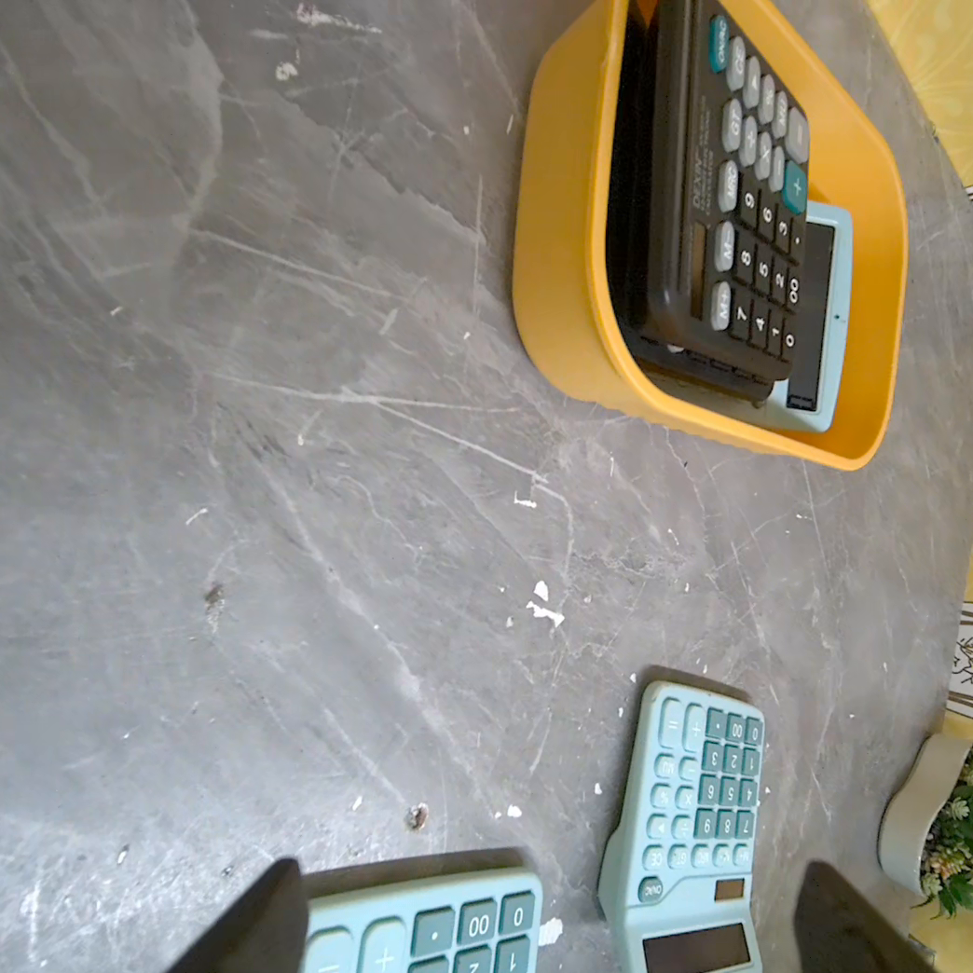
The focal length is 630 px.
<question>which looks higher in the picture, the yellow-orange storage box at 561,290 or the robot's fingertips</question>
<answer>The yellow-orange storage box at 561,290.</answer>
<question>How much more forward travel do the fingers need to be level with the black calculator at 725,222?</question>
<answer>20.7 centimeters.</answer>
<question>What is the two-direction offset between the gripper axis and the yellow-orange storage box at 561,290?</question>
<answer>Right by 0.7 centimeters, then up by 6.3 centimeters.</answer>
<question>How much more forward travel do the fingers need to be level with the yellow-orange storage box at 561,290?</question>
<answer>17.4 centimeters.</answer>
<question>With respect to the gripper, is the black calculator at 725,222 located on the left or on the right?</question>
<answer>Right.</answer>
